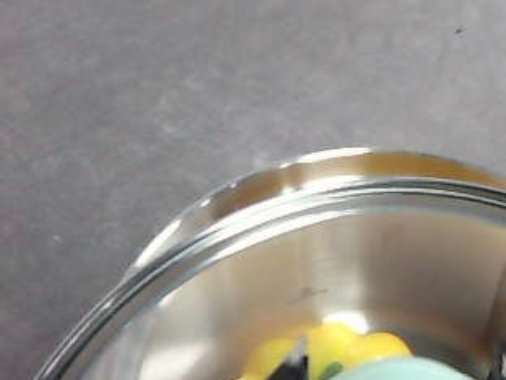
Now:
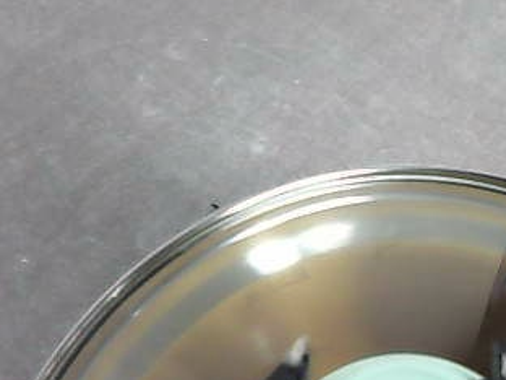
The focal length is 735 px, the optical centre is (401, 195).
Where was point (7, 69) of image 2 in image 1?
[48, 87]
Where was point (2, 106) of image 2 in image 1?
[42, 116]
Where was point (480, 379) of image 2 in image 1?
moved
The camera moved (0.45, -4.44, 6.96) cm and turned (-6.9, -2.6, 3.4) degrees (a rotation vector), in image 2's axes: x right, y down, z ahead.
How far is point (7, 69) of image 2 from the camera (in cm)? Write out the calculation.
Match in image 1: (48, 87)
Lens distortion: small
With the camera's turn undone = (48, 87) rotated by (6.9, 2.6, -3.4) degrees = (72, 18)
Disparity in x = 72 − 7 = 65 px
Pixels from centre = 72 − 401 = -329 px
Depth = (focal length × move right − pixels from centre × move ahead) ÷ disparity = (735 × 0.45 − (-329) × 6.96) ÷ 65 = (330.75 − (-2289.84)) ÷ 65 = 2620.59 ÷ 65 = 40.3 cm
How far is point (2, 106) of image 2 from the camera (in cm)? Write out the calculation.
Match in image 1: (42, 116)
Lens distortion: small
With the camera's turn undone = (42, 116) rotated by (6.9, 2.6, -3.4) degrees = (70, 48)
Disparity in x = 70 − 2 = 68 px
Pixels from centre = 70 − 401 = -331 px
Depth = (focal length × move right − pixels from centre × move ahead) ÷ disparity = (735 × 0.45 − (-331) × 6.96) ÷ 68 = (330.75 − (-2303.76)) ÷ 68 = 2634.51 ÷ 68 = 38.7 cm
